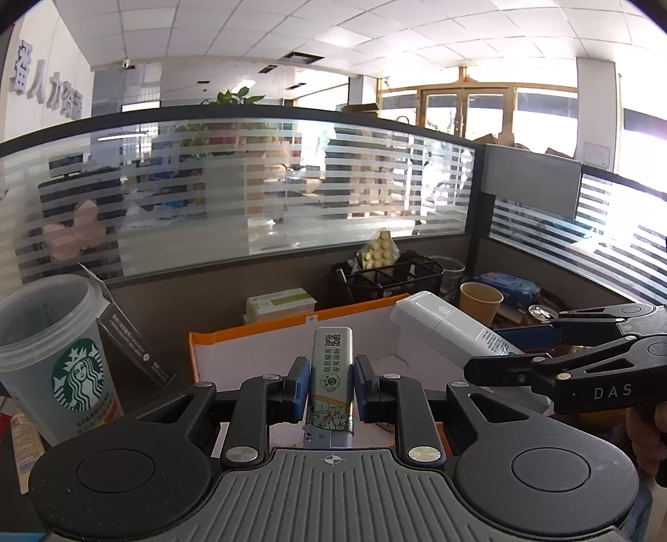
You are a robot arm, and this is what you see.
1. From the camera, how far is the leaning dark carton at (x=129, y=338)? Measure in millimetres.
roughly 297 millimetres
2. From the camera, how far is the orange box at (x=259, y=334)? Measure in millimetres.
roughly 338 millimetres
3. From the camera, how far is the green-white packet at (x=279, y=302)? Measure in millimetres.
roughly 457 millimetres
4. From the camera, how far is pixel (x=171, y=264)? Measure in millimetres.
roughly 387 millimetres
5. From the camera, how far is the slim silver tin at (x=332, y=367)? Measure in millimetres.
roughly 125 millimetres
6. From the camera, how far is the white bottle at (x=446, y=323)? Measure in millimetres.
roughly 192 millimetres
